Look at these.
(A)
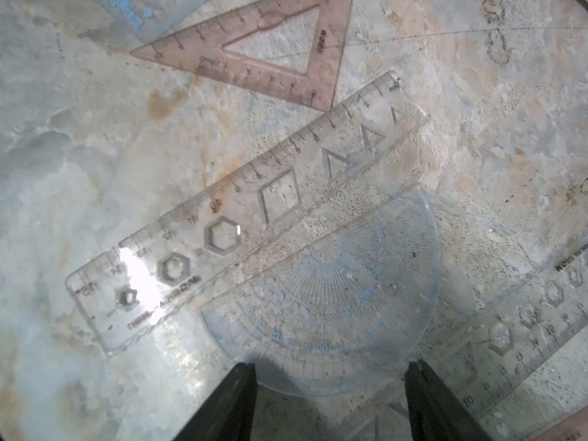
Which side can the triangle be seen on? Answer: Left.
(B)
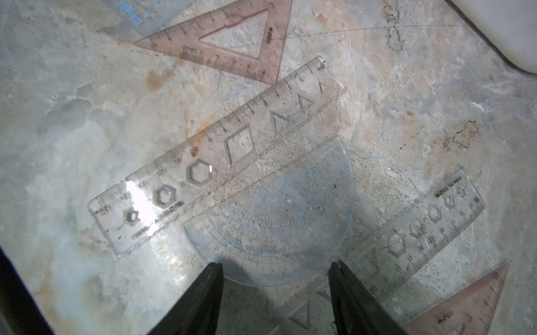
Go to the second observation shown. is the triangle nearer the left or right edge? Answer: Left.
